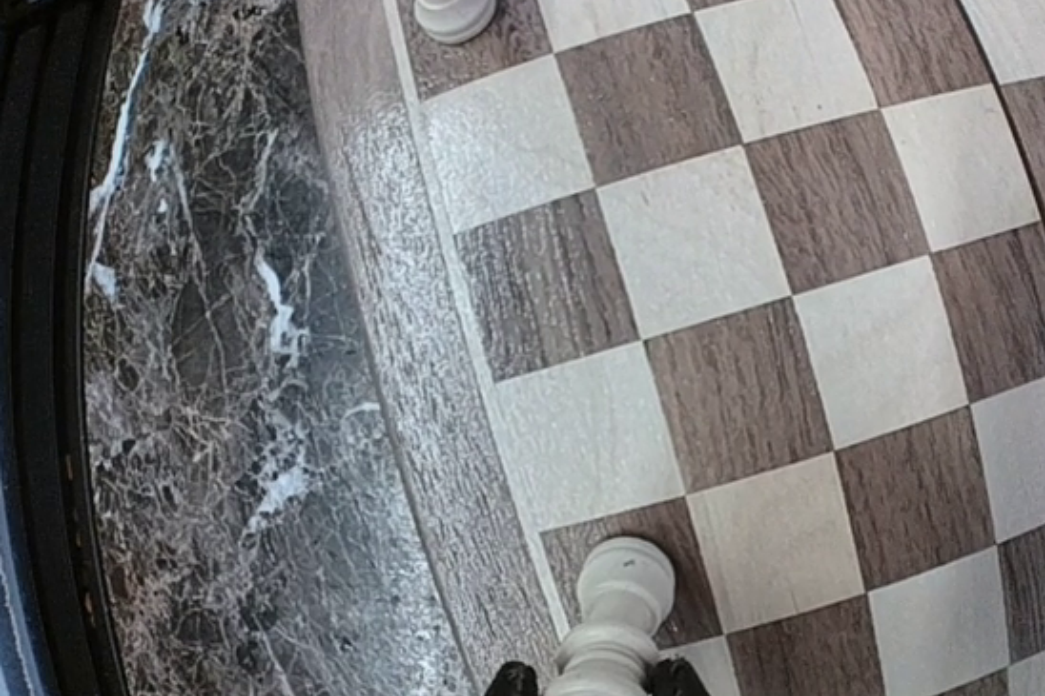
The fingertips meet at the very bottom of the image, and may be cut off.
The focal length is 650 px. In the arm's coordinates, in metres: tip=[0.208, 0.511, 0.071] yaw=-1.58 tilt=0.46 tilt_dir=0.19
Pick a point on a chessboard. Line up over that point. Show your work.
Chessboard: at (786, 260)
Where the gripper would land: (595, 689)
Error right in the picture ≈ 0.033 m
Error up in the picture ≈ 0.070 m
Picture right, in the arm's axes = (cos(yaw), sin(yaw)) = (cos(-1.58), sin(-1.58)) = (-0.009, -1.000)
Picture up, in the arm's axes = (-sin(yaw), cos(yaw)) = (1.000, -0.009)
Move = error right × picture right + error up × picture up = 0.033 × (-0.009, -1.000) + 0.070 × (1.000, -0.009) = (0.070, -0.034) m
Goal = tip + move = (0.208, 0.511) + (0.070, -0.034) = (0.278, 0.477) m
Distance to move = √(0.070² + (-0.034)²) = 0.078 m
Lined up to begin with (within 0.02 m)? 0.078 ≥ 0.02, so no
